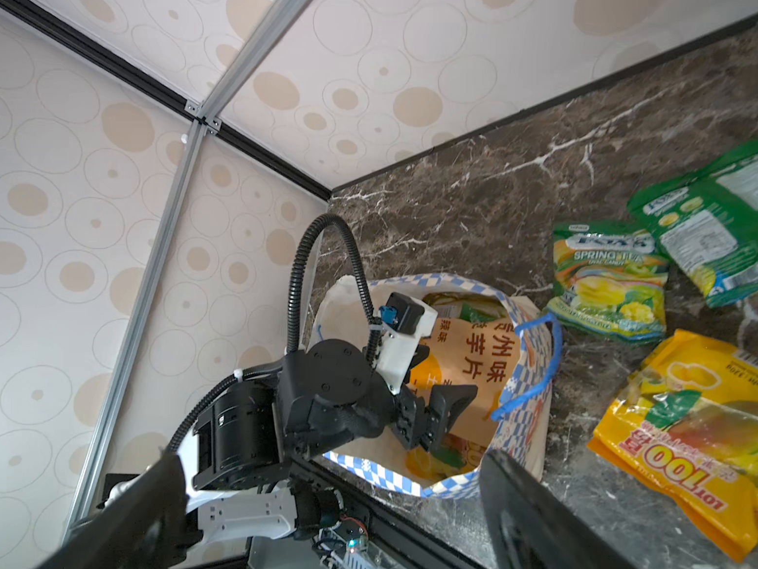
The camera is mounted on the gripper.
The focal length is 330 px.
From the hand's current position, the golden crinkly bag at [702, 426] is to the right.
For the fingertips to be even with the golden crinkly bag at [702, 426], the arm must advance 6.3 inches.
